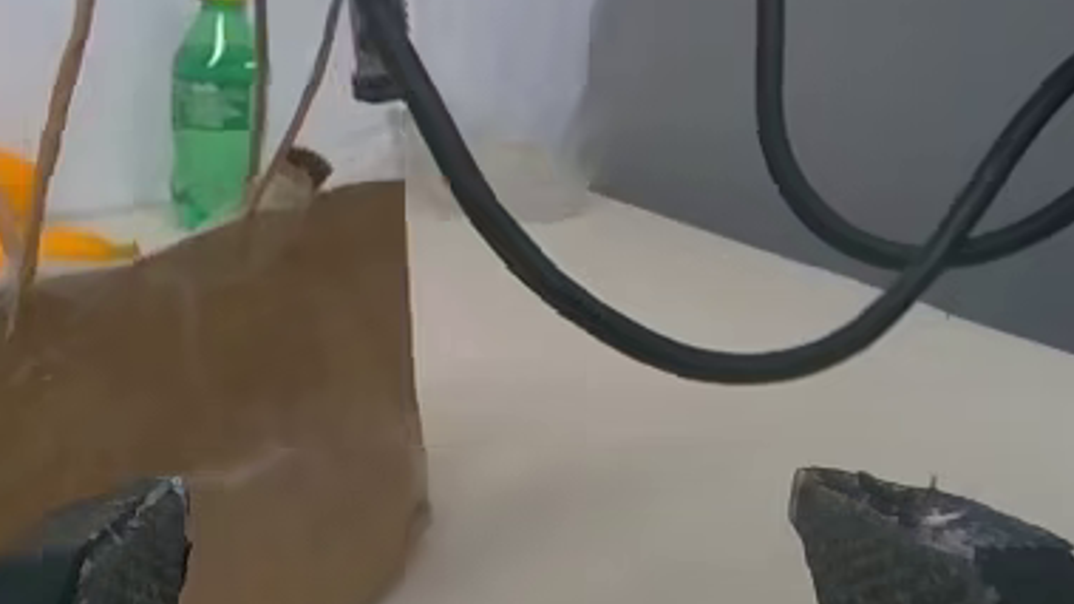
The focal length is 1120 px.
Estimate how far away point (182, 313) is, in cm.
27.3
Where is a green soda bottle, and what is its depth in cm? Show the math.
Pixel: (213, 69)
Endpoints: (173, 98), (252, 100)
Size in the image = √((252 − 173)² + (100 − 98)²) = 79 px
True size ≈ 4.9 cm
Depth = focal length × true size ÷ size in the image = 1120 × 4.9 ÷ 79 = 69.5 cm
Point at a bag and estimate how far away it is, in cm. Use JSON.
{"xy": [239, 361], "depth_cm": 29.4}
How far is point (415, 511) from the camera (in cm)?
37.8
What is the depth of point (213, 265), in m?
0.28
